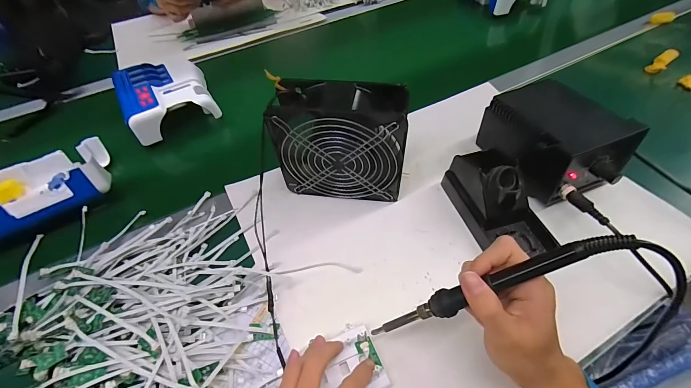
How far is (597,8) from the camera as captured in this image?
59.30 inches

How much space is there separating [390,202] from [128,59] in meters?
0.661

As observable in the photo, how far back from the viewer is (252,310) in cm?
34.8

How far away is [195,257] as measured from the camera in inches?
15.13

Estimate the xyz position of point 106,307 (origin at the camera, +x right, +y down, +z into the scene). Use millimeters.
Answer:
(-246, 117, 332)

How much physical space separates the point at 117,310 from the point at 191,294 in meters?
0.081

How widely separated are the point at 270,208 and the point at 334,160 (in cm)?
11.9

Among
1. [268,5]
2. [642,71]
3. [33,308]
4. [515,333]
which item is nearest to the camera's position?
[515,333]

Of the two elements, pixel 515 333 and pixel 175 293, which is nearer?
pixel 515 333

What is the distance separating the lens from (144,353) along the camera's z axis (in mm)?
309

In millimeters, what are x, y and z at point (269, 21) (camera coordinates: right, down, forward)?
(-184, -415, 776)

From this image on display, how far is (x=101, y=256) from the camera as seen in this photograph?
0.378m

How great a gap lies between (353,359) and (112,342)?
235mm

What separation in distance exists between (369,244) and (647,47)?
68.4 centimetres

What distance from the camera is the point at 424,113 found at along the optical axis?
558 millimetres

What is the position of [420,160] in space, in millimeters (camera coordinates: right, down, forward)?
(112, -49, 482)

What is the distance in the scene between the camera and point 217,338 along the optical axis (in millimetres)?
328

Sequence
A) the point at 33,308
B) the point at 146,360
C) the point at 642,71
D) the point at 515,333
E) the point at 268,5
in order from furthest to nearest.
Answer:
the point at 268,5
the point at 642,71
the point at 33,308
the point at 146,360
the point at 515,333

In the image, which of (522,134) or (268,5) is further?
(268,5)

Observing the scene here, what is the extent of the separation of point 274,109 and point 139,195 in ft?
1.012

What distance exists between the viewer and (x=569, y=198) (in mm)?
382

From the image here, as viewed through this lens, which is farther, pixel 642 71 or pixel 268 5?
pixel 268 5

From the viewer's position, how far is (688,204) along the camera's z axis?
384 mm
